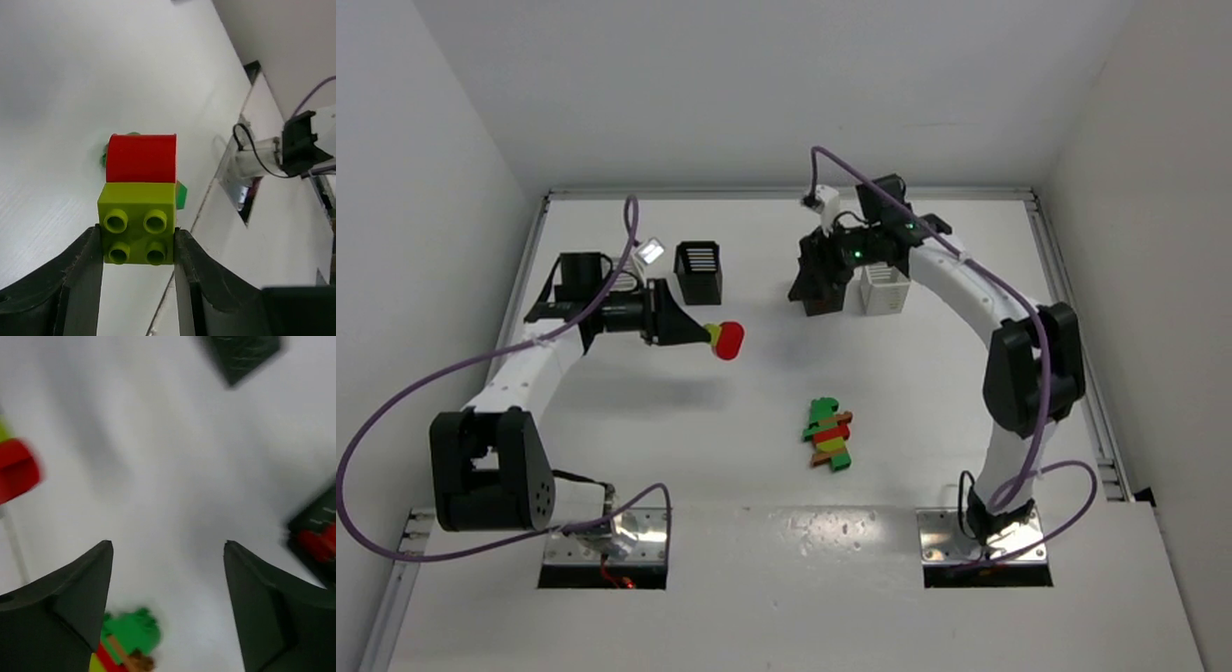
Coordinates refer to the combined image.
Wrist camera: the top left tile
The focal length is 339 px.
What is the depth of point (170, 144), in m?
0.157
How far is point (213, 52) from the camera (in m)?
0.663
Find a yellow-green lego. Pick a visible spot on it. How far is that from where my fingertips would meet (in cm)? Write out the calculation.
Where the fingertips would meet: pixel (138, 237), depth ≈ 14.9 cm
Yellow-green lego: pixel (137, 237), depth ≈ 14.3 cm
Ahead = object depth - fingertip depth = 14.3 - 14.9 = -0.6 cm
Right of the fingertips ≈ 0.0 cm
Down from the fingertips ≈ -0.1 cm
Total distance = sqrt(ahead^2 + right^2 + down^2) = sqrt((-0.6)^2 + 0.0^2 + (-0.1)^2) = 0.6 cm
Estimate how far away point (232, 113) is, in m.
0.683
